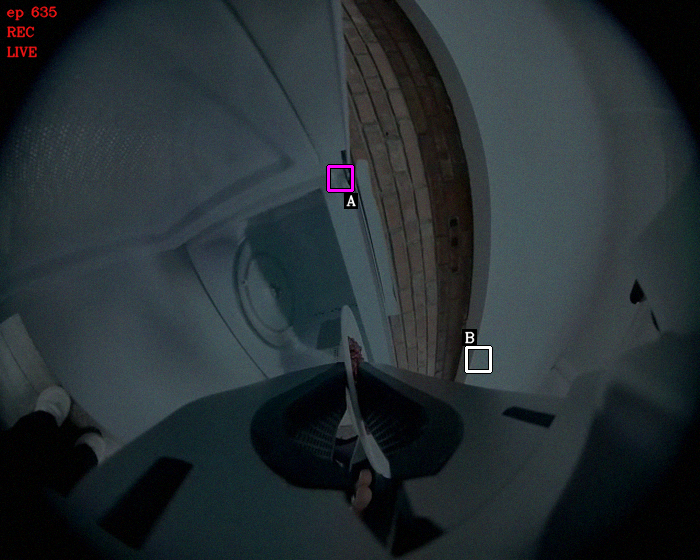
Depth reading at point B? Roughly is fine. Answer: about 27 in
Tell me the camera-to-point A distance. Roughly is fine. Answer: about 6 in
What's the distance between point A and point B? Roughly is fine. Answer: about 39 in
